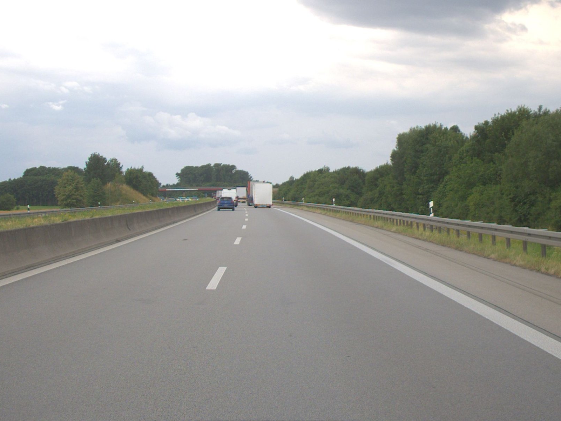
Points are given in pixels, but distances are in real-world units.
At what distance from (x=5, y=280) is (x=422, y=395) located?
1257 cm

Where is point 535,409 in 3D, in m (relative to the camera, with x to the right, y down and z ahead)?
(1.80, 1.39, 8.52)

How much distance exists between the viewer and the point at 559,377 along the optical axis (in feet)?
33.3

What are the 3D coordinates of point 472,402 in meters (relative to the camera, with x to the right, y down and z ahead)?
(1.40, 1.40, 8.83)

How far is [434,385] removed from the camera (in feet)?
31.6

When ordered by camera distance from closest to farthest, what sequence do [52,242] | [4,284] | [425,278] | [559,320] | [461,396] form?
[461,396] → [559,320] → [4,284] → [425,278] → [52,242]

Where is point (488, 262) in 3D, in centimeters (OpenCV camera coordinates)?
(458, 113, 2645)

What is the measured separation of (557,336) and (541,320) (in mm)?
1613

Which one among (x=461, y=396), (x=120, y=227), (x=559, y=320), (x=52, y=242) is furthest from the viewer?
(x=120, y=227)

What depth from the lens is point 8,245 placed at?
22.6m

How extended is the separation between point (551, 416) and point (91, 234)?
25309 millimetres

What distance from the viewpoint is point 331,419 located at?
806 centimetres

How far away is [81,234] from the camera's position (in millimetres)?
31054

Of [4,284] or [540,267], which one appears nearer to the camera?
[4,284]

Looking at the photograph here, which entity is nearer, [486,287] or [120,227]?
[486,287]

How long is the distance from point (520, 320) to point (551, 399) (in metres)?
5.59

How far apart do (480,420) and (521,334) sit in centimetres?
517

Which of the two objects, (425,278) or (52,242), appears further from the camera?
(52,242)

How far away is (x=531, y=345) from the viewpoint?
12.2 metres

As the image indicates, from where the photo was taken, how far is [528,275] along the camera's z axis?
22.4 meters

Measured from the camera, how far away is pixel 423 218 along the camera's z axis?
4830cm

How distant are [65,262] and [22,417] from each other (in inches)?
698

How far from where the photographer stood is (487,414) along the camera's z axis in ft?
27.4
